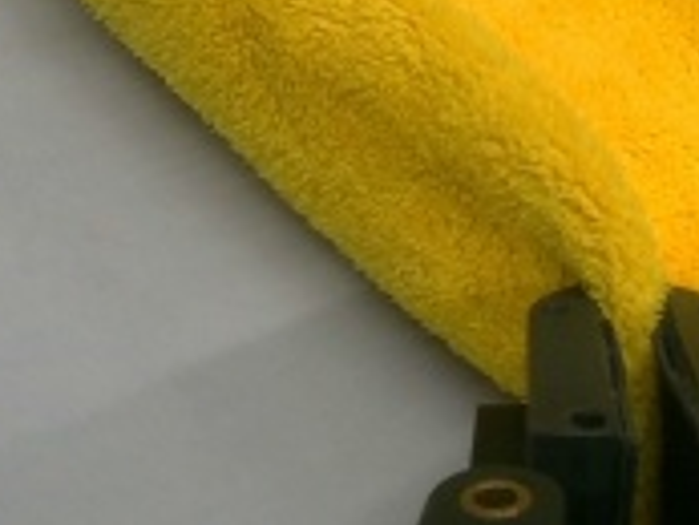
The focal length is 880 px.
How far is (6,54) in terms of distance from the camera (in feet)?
0.459

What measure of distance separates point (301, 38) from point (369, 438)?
0.169ft

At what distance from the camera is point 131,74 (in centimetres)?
14.1

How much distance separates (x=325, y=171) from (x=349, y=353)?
3.0 cm

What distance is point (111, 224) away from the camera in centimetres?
12.9

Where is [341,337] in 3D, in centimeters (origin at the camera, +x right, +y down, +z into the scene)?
(-0.1, 1.0, 12.5)

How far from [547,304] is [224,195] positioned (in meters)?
0.058

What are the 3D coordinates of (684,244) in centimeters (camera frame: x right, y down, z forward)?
(4.6, -0.3, 11.6)

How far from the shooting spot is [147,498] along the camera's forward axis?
112 mm

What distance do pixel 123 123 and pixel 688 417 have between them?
0.094m

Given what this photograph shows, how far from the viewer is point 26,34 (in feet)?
0.466

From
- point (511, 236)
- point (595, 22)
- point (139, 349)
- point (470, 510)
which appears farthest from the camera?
point (595, 22)

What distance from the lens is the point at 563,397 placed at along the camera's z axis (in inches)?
2.98

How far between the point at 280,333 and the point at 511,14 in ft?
0.205

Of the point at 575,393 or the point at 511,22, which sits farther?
the point at 511,22

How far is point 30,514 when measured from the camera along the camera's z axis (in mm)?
110

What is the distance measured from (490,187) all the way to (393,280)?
0.056ft

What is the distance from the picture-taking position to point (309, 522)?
0.112 m

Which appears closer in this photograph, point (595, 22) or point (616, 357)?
point (616, 357)

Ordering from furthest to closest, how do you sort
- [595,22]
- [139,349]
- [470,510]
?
[595,22], [139,349], [470,510]

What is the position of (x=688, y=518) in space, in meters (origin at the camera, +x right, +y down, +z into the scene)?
(0.030, 0.023, 0.073)

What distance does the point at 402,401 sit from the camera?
12.1 centimetres
